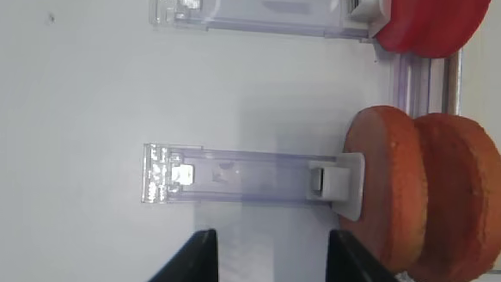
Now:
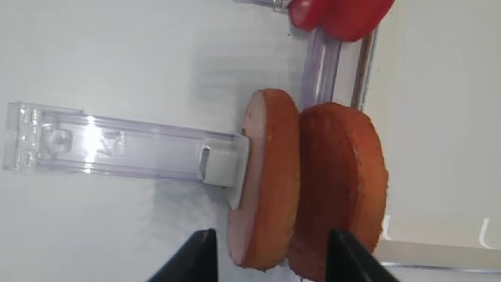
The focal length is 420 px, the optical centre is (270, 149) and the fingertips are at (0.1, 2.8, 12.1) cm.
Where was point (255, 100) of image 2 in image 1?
[362, 118]
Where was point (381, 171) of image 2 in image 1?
[500, 168]
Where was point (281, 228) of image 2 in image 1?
[415, 227]
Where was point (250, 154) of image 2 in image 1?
[367, 166]
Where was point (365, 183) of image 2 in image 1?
[488, 180]
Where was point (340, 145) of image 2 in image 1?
[454, 149]
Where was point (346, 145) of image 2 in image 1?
[461, 147]
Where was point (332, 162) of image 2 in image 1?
[447, 166]
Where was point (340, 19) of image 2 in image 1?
[433, 38]
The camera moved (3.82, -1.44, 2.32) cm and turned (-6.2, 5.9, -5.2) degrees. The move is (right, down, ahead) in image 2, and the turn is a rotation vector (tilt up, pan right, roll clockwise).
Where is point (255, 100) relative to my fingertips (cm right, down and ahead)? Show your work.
Same point in image 1: (362, 118)
Lens distortion: small
Without the rotation = (362, 118) rotated by (6.2, -5.9, 5.2) degrees = (323, 79)
Parallax in x = 323 - 255 = 68 px
Pixels from centre = 323 - 270 = 53 px
Depth = (focal length × move right - pixels from centre × move ahead) / parallax = (420 × 3.82 - 53 × 2.32) / 68 = (1604.4 - 122.96) / 68 = 1481.44 / 68 = 21.8 cm
Right of the camera = (x - centre x) × depth / focal length = (255 - 270) × 21.8 / 420 = -0.8 cm
Down from the camera = (y - centre y) × depth / focal length = (100 - 149) × 21.8 / 420 = -2.5 cm
From the fingertips = (right, down, depth) - fingertips = (-0.8, -2.5, 21.8) - (0.1, 2.8, 12.1) = (-0.9, -5.3, 9.7) cm
If I closed now, would that point be between the fingertips? no
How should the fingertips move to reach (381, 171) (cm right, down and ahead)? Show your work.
Same point in image 1: (500, 168)
Lens distortion: small
Without the rotation = (500, 168) rotated by (6.2, -5.9, 5.2) degrees = (446, 141)
Parallax in x = 446 - 381 = 65 px
Pixels from centre = 446 - 270 = 176 px
Depth = (focal length × move right - pixels from centre × move ahead) / parallax = (420 × 3.82 - 176 × 2.32) / 65 = (1604.4 - 408.32) / 65 = 1196.08 / 65 = 18.4 cm
Right of the camera = (x - centre x) × depth / focal length = (381 - 270) × 18.4 / 420 = 4.9 cm
Down from the camera = (y - centre y) × depth / focal length = (171 - 149) × 18.4 / 420 = 1.0 cm
From the fingertips = (right, down, depth) - fingertips = (4.9, 1.0, 18.4) - (0.1, 2.8, 12.1) = (4.8, -1.8, 6.3) cm
If I closed now, would that point be between the fingertips? no
